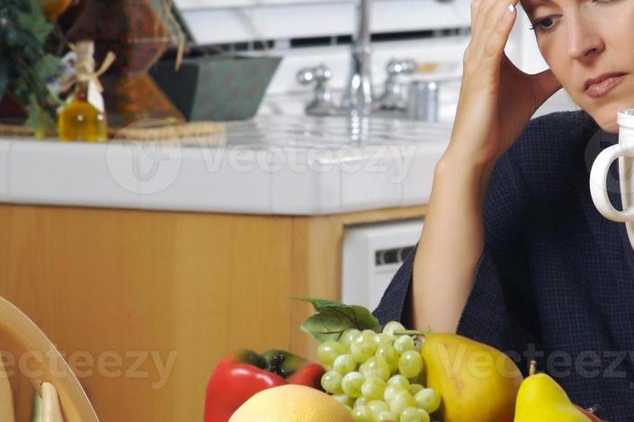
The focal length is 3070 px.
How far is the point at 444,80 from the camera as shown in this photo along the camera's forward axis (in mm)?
5585

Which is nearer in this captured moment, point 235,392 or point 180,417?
point 235,392

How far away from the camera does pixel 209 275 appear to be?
3754 millimetres

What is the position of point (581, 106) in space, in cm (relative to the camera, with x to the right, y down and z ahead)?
(22, -9, 250)

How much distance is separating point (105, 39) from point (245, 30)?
897 mm

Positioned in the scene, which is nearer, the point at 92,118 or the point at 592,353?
the point at 592,353

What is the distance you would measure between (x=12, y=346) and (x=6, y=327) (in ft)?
3.69

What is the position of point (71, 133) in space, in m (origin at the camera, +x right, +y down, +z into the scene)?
(-0.31, -0.10, 3.92)

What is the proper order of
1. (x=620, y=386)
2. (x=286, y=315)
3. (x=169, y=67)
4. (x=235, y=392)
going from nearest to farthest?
(x=235, y=392) → (x=620, y=386) → (x=286, y=315) → (x=169, y=67)

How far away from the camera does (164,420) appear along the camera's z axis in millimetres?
3817

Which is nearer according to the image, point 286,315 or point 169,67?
point 286,315

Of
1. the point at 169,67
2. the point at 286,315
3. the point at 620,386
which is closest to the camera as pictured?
the point at 620,386

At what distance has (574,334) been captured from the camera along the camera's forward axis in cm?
259

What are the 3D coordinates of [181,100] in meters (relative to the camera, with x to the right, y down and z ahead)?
(-0.19, -0.16, 4.40)

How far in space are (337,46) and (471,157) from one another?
2.70 metres

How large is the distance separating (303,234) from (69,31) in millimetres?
622

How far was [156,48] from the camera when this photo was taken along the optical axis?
420cm

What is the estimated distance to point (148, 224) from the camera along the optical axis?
12.4 feet

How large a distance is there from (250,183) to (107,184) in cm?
20

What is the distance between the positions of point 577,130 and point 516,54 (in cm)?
314

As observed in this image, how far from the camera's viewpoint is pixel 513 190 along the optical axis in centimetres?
273

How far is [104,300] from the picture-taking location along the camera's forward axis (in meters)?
3.83

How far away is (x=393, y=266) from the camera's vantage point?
12.6ft
